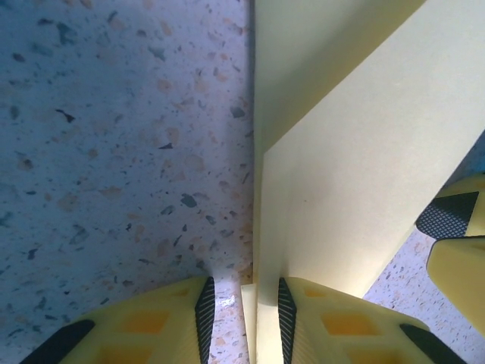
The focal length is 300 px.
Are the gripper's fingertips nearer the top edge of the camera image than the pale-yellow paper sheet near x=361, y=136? No.
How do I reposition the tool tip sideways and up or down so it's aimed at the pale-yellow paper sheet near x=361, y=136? Needs 0.039m right and 0.041m up to point at the pale-yellow paper sheet near x=361, y=136.
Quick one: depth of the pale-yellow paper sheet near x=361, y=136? Its depth is about 0.100m.
